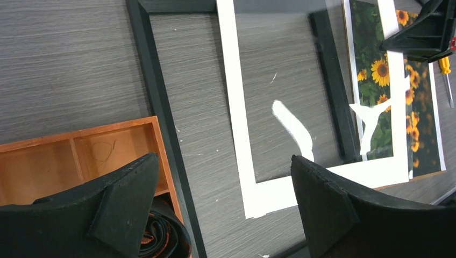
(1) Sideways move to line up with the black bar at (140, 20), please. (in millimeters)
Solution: Left 114 millimeters.
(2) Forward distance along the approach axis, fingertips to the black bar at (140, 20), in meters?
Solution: 0.227 meters.
